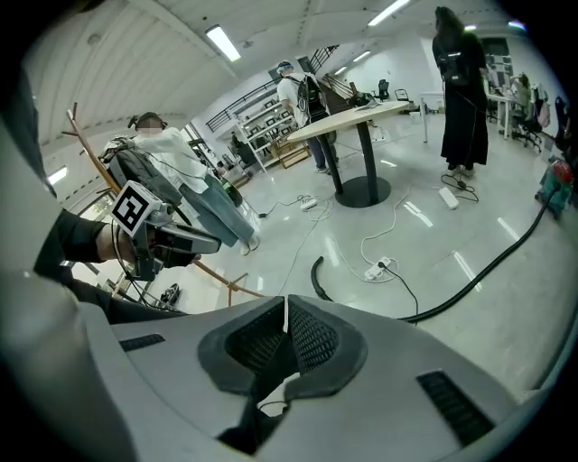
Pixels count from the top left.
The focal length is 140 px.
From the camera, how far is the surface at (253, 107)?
The surface at (253, 107) sits about 299.0cm away.

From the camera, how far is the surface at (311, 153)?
The surface at (311, 153) sits about 298.4cm away.

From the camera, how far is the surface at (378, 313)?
The surface at (378, 313) sits about 57.5cm away.

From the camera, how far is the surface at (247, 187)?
The surface at (247, 187) sits about 351.5cm away.

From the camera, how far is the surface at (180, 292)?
The surface at (180, 292) sits about 155.3cm away.

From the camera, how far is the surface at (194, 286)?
The surface at (194, 286) sits about 150.5cm away.

